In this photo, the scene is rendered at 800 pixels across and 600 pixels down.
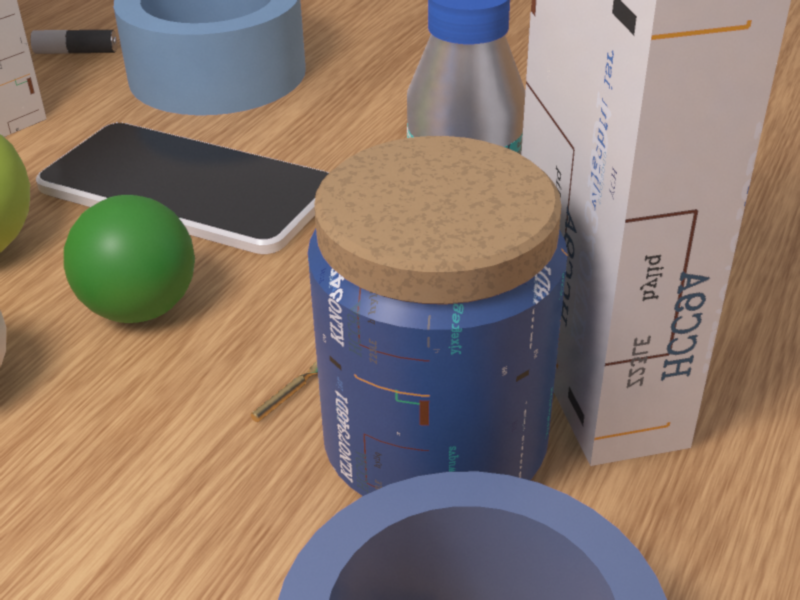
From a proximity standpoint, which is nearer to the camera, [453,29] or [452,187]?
[452,187]

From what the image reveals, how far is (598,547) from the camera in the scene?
0.936 feet

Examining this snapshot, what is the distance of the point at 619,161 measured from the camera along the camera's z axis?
30.5cm

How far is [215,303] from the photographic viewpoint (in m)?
0.451

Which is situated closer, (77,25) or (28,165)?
(28,165)

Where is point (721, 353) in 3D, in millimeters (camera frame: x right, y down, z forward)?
(129, 22, 420)

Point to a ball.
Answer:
(129, 258)

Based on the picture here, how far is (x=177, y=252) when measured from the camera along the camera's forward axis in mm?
419

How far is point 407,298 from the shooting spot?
298mm

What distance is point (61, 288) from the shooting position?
0.461 meters

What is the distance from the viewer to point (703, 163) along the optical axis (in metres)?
0.301

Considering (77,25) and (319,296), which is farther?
(77,25)

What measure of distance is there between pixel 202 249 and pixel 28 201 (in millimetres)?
80

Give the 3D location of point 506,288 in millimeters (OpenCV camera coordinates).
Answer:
(31, -3, 300)

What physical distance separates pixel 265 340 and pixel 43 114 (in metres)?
0.239

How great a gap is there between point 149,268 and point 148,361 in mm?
39

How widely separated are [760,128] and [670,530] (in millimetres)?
137

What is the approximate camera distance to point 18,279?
46.7cm
